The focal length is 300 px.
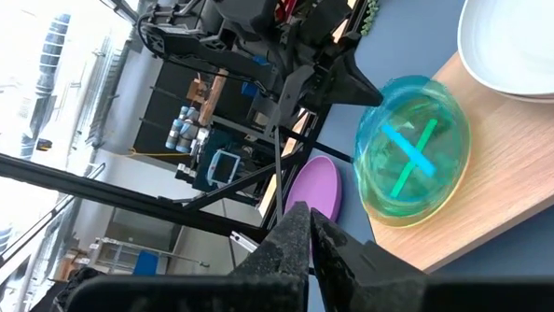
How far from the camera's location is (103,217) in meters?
4.137

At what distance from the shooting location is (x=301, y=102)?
362mm

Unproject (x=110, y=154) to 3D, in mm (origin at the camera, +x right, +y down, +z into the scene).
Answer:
(-2347, -19, 4206)

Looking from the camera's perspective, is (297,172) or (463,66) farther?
(297,172)

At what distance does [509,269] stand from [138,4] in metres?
4.597

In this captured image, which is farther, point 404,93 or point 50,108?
point 50,108

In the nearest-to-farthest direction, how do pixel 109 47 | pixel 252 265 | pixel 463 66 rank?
pixel 252 265 < pixel 463 66 < pixel 109 47

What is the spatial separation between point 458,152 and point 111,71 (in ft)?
14.725

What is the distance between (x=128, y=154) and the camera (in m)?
4.268

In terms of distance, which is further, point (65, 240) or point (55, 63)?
point (65, 240)

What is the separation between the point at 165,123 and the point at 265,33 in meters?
4.139

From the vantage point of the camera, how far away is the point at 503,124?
0.269m

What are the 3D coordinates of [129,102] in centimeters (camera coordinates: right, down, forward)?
(-202.0, -73.1, 409.3)

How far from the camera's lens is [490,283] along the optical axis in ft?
0.114

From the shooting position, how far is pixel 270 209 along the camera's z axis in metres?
0.789

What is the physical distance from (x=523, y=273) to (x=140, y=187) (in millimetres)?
4662

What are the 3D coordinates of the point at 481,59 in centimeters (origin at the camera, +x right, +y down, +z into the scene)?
(18.0, -8.5, 26.6)

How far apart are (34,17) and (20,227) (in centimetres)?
233.4

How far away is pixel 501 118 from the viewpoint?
273mm

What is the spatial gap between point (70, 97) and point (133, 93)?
0.736 m

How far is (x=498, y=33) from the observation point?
0.894ft

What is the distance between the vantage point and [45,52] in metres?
3.246

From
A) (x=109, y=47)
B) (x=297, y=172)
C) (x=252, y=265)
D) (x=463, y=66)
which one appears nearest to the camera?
(x=252, y=265)
